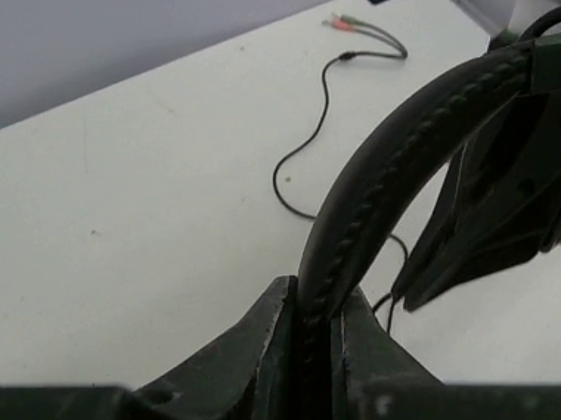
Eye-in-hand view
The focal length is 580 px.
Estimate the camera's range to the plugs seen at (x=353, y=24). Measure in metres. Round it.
0.79

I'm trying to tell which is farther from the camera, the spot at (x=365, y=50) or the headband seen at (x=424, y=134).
spot at (x=365, y=50)

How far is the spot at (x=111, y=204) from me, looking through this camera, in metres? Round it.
0.61

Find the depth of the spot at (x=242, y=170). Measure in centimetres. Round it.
65

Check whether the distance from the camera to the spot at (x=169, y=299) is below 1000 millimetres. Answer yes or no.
yes

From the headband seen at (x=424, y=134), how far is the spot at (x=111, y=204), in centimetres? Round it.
54

